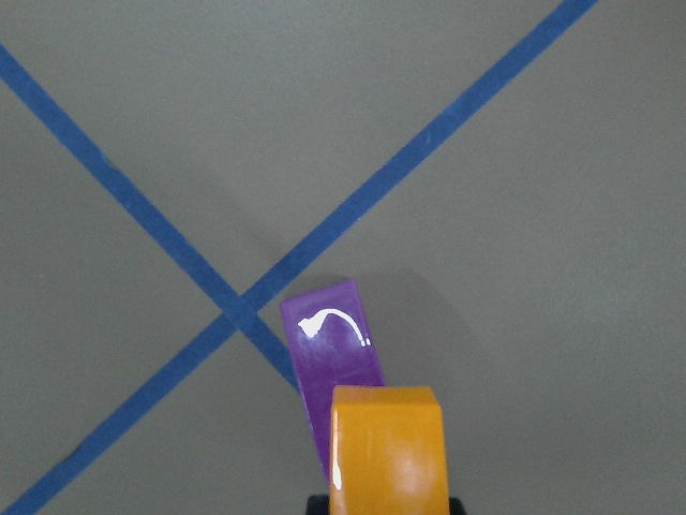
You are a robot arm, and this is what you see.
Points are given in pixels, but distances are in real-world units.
How far is point 266,192 away from point 552,250?
=> roughly 12.4 centimeters
What's the range from the camera to point 266,192?
=> 20.9 centimeters from the camera.
Estimate the distance from the camera to point 415,218.
=> The depth is 21.0 centimeters.
Distance, point 563,364 to point 415,218?
=> The distance is about 8.9 centimeters.
At what distance from the camera does point 563,364 appear?
=> About 21.1 centimeters.
what's the real distance point 548,268 to point 169,84
=> I get 17.8 centimeters.
So how far away from us is point 169,84 in this picture?
=> Point 169,84 sits about 20.8 centimeters away.
